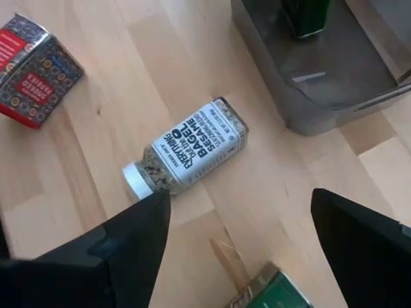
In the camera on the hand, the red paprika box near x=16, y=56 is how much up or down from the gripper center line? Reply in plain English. The red paprika box near x=16, y=56 is 5.3 centimeters up.
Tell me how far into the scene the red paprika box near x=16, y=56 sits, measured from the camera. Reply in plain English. It's about 23.0 centimeters away.
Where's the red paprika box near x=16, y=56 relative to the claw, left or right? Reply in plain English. left
